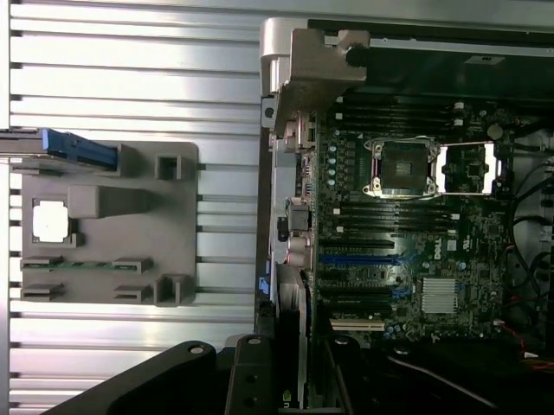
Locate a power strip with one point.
I can't answer that: there isn't a power strip in the photo.
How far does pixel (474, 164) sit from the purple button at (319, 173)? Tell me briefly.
There isn't a purple button in this view.
